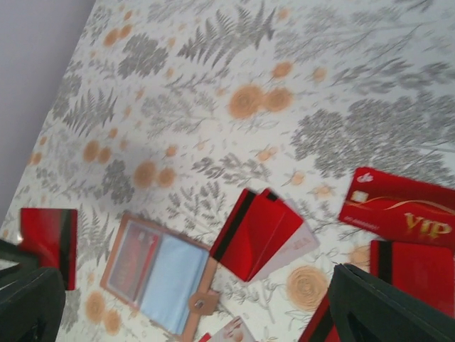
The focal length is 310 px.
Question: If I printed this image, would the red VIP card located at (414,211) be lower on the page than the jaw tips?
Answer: No

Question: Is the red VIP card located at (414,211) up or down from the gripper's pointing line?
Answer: Down

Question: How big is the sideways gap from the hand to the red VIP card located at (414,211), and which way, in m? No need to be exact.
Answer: Right: 0.18 metres

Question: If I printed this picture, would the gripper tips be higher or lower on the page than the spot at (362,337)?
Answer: Higher

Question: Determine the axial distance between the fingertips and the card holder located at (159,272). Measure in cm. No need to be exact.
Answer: Roughly 20 centimetres

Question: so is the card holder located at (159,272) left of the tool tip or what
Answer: Yes

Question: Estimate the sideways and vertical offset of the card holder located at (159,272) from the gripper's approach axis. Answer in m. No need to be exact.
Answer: Left: 0.05 metres / down: 0.19 metres

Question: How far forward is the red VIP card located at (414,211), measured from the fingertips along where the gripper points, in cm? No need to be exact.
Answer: Roughly 14 centimetres

